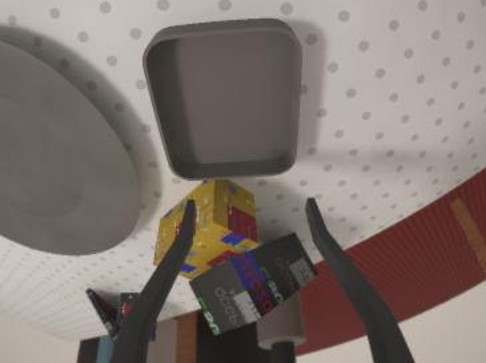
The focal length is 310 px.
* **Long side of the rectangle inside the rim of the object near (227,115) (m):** 0.10m
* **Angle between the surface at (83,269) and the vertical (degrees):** 90 degrees
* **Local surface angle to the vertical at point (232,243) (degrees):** 90 degrees
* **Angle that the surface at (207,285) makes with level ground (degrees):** 55 degrees
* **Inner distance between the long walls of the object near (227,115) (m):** 0.08m
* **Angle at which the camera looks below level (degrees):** 44 degrees
